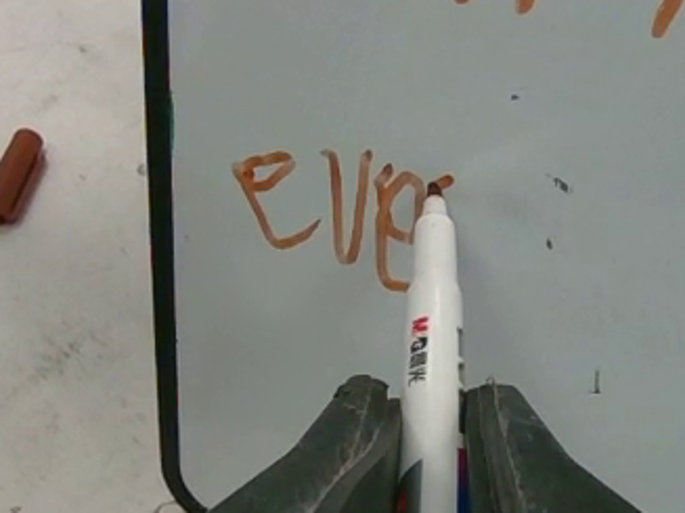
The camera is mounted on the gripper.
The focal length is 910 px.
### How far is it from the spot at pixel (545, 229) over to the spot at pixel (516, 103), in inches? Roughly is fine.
1 inch

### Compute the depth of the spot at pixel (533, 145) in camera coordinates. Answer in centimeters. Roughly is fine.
18 centimeters

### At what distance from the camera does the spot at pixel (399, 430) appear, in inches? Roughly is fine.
5 inches

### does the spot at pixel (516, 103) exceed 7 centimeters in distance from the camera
Yes

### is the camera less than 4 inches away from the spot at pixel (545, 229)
No

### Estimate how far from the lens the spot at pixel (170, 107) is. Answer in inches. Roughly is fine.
8 inches

